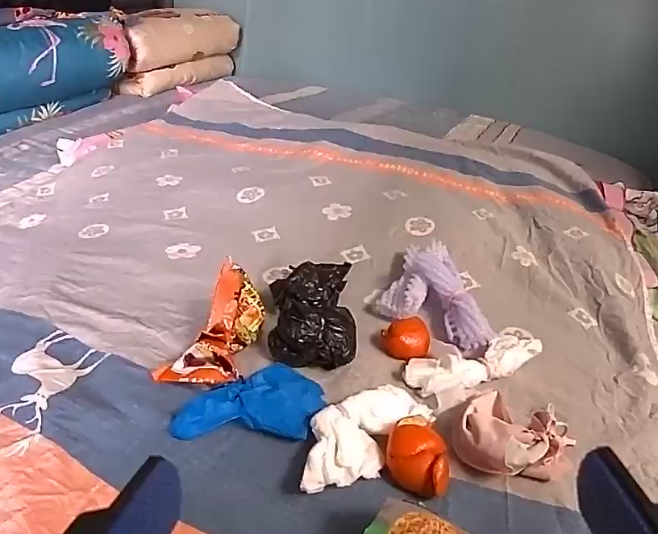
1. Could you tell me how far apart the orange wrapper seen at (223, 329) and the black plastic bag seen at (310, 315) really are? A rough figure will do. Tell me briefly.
~0.08 m
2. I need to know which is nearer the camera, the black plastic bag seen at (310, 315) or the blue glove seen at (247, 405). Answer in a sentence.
The blue glove is in front.
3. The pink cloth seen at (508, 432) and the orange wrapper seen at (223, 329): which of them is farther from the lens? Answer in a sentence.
It's the orange wrapper.
